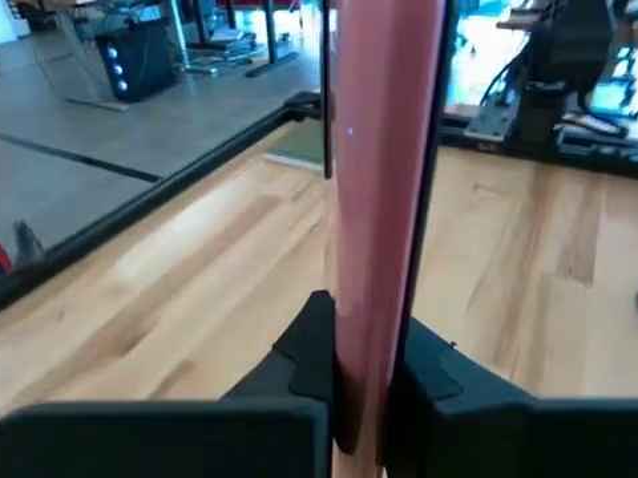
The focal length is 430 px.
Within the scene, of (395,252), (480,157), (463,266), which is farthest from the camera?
(480,157)

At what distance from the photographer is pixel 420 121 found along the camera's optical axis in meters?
0.057

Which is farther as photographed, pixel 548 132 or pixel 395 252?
pixel 548 132

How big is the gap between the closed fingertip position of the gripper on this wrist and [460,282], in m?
0.312

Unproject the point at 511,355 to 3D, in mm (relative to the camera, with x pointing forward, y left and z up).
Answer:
(328, -146, -89)

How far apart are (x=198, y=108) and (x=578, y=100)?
3.189 meters

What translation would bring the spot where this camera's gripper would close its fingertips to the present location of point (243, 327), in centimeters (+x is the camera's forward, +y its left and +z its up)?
(25.1, 7.2, -5.4)

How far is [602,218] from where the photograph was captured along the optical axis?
46.9 cm

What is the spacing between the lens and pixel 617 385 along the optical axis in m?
0.304

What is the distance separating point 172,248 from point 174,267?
0.108ft

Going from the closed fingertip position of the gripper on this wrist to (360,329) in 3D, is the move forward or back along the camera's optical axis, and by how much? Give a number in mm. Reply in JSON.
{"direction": "back", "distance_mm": 39}

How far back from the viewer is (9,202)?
2268 millimetres

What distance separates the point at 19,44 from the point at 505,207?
5679mm

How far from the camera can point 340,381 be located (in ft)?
0.248

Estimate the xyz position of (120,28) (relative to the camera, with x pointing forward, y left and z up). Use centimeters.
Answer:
(329.5, 153.3, 162.3)

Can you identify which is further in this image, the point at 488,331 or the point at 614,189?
the point at 614,189

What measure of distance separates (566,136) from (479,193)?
176 millimetres

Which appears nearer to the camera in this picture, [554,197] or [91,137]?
[554,197]

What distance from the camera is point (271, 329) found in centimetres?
35.7

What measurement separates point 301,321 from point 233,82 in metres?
4.051

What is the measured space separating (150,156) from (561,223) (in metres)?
2.623

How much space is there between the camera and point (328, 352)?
7.4 cm

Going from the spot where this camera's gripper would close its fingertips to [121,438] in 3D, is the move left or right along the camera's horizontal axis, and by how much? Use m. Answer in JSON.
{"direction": "left", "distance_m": 0.025}

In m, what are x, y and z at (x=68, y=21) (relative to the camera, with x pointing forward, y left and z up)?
(3.408, 2.005, 1.737)

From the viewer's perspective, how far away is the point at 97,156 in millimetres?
2702

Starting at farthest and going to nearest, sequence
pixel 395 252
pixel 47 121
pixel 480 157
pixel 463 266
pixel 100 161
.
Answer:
1. pixel 47 121
2. pixel 100 161
3. pixel 480 157
4. pixel 463 266
5. pixel 395 252

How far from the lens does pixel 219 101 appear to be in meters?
3.442
